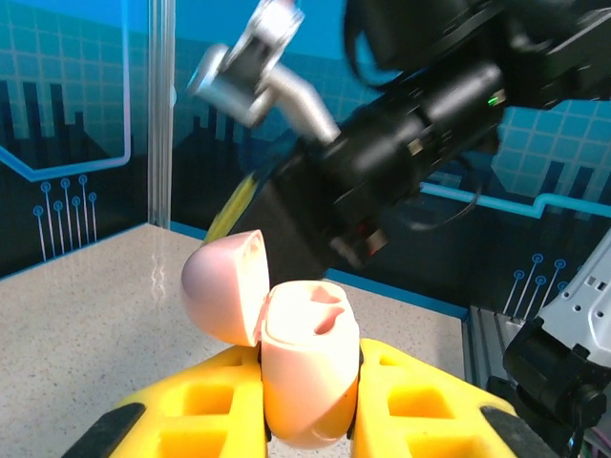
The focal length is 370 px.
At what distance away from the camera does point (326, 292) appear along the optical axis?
8.5cm

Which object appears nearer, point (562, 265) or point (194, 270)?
point (194, 270)

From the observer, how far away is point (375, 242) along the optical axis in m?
0.19

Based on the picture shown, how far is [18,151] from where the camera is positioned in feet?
1.91

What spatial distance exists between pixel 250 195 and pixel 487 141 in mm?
149

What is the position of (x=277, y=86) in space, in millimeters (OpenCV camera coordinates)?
(-14, -69, 181)

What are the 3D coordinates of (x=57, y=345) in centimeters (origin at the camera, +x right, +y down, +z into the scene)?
(-31.6, 15.0, 46.9)

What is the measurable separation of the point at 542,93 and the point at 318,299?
191mm

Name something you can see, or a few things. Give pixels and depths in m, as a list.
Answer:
- open pale pink charging case (310, 358): 0.068 m

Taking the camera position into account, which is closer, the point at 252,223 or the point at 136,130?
the point at 252,223

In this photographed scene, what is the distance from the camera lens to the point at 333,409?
6.4cm

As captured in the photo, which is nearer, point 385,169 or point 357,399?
point 357,399

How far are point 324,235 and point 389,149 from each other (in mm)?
57

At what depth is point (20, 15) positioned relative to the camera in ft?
1.77

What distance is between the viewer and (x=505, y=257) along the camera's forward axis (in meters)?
0.68

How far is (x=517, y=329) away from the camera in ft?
2.16

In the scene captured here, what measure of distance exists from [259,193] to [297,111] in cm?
4.7

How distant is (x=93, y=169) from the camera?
0.72 meters
